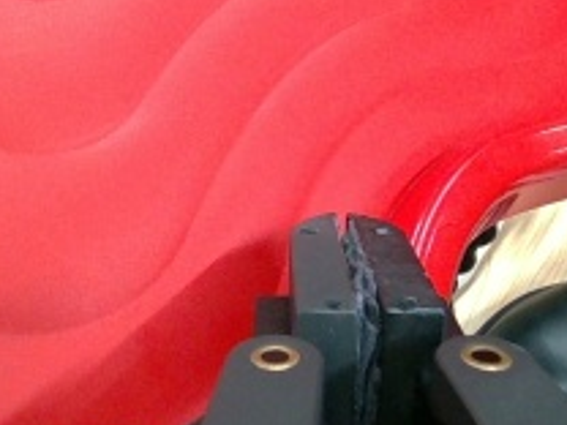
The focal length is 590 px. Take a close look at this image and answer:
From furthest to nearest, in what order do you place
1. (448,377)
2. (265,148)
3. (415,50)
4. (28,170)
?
(415,50) > (265,148) > (28,170) > (448,377)

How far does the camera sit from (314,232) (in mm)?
103

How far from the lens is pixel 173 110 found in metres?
0.111

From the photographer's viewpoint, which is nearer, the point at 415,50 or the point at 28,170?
the point at 28,170

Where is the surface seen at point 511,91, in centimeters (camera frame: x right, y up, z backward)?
(5.7, 3.0, -15.2)

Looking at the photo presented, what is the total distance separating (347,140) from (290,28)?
2.6cm

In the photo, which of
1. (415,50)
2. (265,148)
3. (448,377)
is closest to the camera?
(448,377)

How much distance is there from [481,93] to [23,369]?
0.390ft

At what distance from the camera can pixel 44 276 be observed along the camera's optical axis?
0.317ft

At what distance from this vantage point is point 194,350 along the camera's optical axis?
0.367ft

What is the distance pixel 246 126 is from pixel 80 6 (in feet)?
0.119

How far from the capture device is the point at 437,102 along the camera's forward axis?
0.142 meters

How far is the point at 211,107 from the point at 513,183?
6.5cm

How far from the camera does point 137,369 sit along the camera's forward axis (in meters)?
0.105

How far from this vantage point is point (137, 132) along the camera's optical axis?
10.7 cm

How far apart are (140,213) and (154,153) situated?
0.011m

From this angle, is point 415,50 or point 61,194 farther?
point 415,50

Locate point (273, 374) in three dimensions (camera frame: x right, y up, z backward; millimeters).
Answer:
(-1, -19, -69)

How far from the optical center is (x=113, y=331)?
102 millimetres

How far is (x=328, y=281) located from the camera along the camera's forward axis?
87mm

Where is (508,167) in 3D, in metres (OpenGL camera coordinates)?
(0.047, 0.009, -0.125)

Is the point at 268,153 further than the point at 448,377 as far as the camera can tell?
Yes
